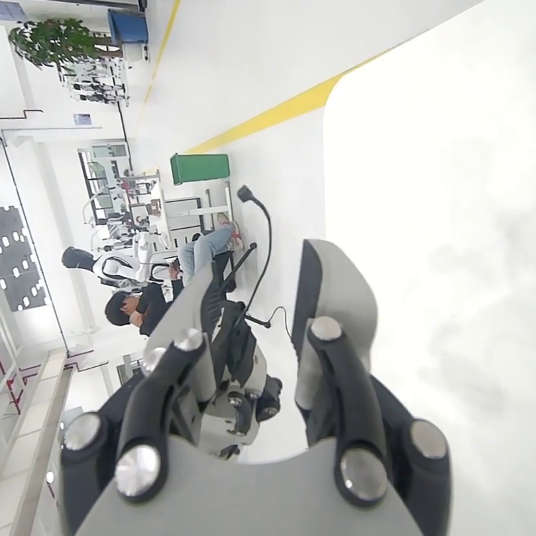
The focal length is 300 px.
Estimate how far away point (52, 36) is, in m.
3.940
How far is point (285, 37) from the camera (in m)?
1.567
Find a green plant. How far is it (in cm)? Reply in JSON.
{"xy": [58, 43], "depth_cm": 401.7}
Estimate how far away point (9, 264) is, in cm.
597.9
